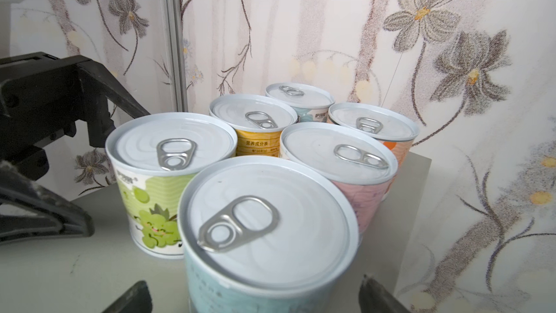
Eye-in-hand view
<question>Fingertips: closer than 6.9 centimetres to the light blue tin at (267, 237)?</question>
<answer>yes</answer>
